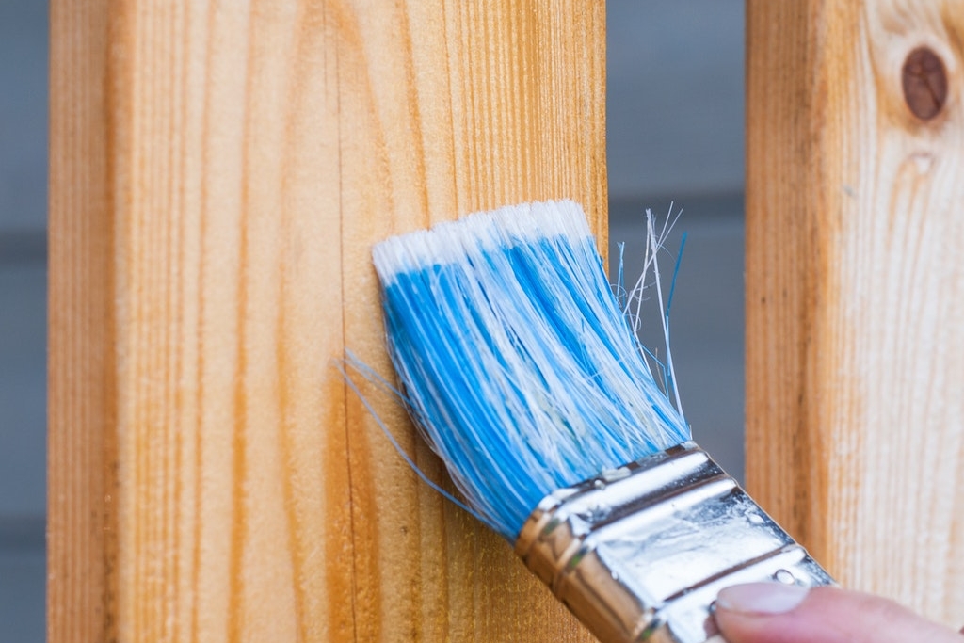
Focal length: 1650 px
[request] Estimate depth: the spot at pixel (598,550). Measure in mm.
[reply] About 333 mm
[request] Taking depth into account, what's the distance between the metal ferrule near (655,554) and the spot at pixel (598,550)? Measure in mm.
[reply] About 12 mm
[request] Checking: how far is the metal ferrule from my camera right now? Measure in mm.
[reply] About 335 mm
